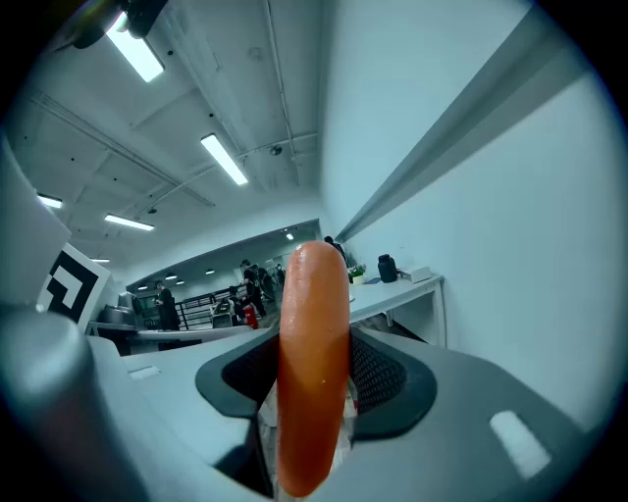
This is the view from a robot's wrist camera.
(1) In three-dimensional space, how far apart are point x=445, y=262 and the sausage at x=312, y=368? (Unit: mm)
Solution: 1035
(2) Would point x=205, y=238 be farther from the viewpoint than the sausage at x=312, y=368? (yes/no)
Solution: yes
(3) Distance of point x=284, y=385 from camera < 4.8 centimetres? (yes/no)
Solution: no
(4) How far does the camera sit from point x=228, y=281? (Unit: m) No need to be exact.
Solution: 4.18
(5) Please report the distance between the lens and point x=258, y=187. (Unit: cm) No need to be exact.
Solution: 333
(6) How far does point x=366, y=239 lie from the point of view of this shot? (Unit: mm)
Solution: 1888
